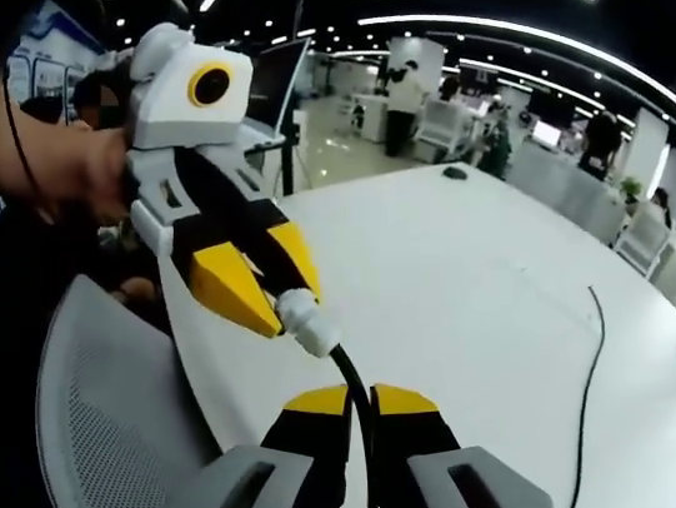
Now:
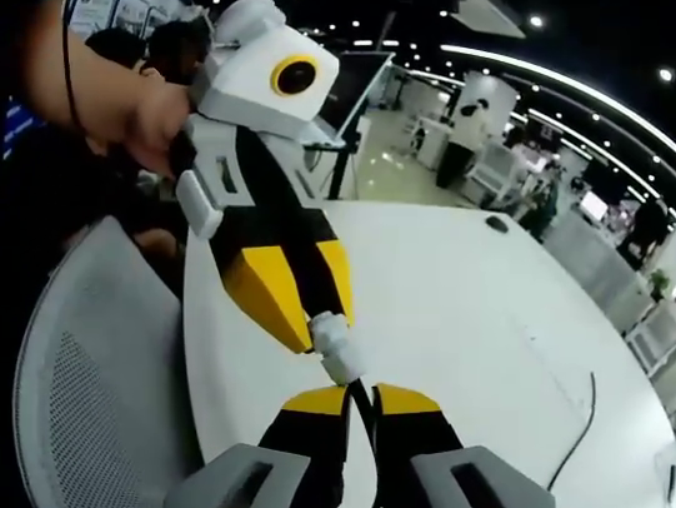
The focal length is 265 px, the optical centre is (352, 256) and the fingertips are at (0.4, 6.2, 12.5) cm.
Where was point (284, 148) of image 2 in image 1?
[221, 154]
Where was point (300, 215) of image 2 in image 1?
[247, 209]
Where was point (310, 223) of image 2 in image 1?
[258, 213]
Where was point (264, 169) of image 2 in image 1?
[205, 178]
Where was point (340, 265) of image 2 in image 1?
[296, 245]
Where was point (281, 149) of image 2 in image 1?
[219, 155]
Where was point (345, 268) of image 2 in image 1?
[302, 246]
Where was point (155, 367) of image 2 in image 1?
[166, 404]
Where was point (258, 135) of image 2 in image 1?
[195, 150]
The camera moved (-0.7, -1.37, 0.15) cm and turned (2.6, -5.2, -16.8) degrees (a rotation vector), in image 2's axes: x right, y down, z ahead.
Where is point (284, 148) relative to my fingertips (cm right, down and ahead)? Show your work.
Same point in image 1: (221, 154)
Lens distortion: too large to triangulate
Estimated depth ≈ 15.3 cm
Right of the camera ≈ -4.3 cm
Down from the camera ≈ -6.8 cm
From the fingertips = (right, down, depth) - fingertips = (-4.3, -6.8, 15.3) - (0.4, 6.2, 12.5) = (-4.7, -13.0, 2.8) cm
Between the fingers? no
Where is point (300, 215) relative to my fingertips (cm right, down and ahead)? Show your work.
Same point in image 1: (247, 209)
Lens distortion: too large to triangulate
Estimated depth ≈ 13.3 cm
Right of the camera = (x - centre x) · depth / focal length = (300 - 352) · 13.3 / 265 = -2.6 cm
Down from the camera = (y - centre y) · depth / focal length = (215 - 256) · 13.3 / 265 = -2.1 cm
From the fingertips = (right, down, depth) - fingertips = (-2.6, -2.1, 13.3) - (0.4, 6.2, 12.5) = (-3.0, -8.3, 0.8) cm
Between the fingers? no
